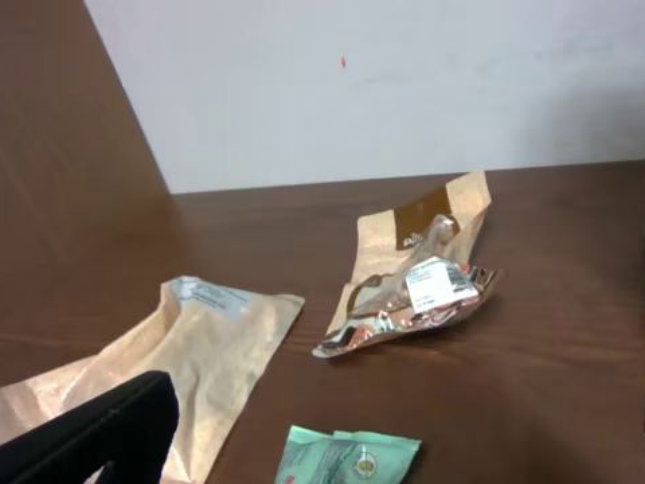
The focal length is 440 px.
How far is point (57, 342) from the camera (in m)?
0.434
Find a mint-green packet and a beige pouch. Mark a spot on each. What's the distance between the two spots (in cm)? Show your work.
Mint-green packet: at (346, 457), depth ≈ 23.2 cm
Beige pouch: at (208, 338), depth ≈ 34.8 cm
Gap across the image ≈ 12.6 cm
Depth gap = 34.8 - 23.2 = 11.6 cm
Distance = √(gap across the image² + depth gap²) = √(12.6² + 11.6²) = 17.1 cm
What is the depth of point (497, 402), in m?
0.291
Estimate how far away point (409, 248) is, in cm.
45.9
